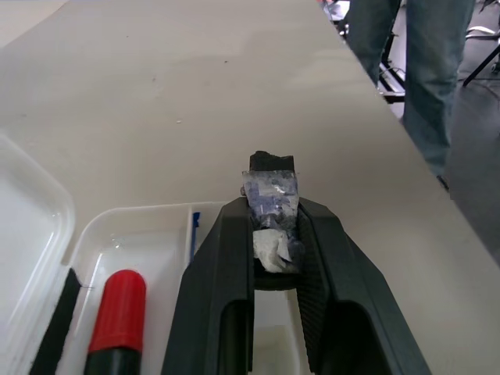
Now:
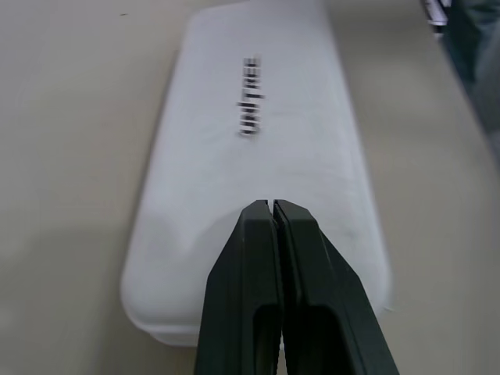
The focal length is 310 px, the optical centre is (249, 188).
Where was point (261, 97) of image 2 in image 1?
out of view
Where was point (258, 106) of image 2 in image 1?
out of view
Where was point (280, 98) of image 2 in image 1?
out of view
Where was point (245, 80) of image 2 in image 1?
out of view
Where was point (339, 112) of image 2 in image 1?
out of view
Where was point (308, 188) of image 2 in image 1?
out of view
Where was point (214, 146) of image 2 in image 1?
out of view
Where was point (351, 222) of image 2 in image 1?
out of view
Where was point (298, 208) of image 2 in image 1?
on the gripper
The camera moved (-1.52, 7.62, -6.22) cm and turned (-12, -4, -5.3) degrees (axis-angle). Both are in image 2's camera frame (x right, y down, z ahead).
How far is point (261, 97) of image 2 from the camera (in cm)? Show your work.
Match in image 1: out of view, so can't triangulate
Depth ≈ 12.6 cm
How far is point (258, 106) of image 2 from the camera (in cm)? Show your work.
Match in image 1: out of view, so can't triangulate
Depth ≈ 12.3 cm
